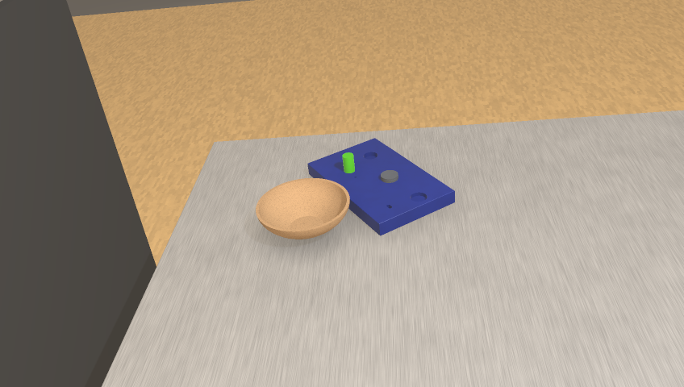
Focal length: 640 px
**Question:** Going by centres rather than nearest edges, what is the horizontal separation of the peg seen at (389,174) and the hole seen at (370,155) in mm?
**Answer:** 81 mm

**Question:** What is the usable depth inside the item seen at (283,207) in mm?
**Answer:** 40 mm

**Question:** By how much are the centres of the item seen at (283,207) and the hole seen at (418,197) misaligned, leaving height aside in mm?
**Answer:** 169 mm

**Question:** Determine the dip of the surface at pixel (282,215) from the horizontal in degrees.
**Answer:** 35 deg

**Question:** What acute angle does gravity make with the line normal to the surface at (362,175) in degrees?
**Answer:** 0 deg

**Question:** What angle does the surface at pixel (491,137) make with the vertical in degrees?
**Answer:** 90 deg

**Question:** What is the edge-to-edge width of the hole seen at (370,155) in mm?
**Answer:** 24 mm

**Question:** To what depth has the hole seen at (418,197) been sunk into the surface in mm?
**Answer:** 6 mm

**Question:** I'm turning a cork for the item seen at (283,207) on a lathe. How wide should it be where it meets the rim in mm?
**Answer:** 128 mm

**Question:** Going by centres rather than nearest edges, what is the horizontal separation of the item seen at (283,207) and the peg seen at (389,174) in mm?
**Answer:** 152 mm

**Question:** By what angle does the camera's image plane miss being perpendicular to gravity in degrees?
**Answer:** 57 deg

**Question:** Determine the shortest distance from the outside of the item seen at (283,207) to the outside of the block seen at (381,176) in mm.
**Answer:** 13 mm

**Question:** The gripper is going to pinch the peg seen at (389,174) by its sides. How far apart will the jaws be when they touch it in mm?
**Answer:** 27 mm

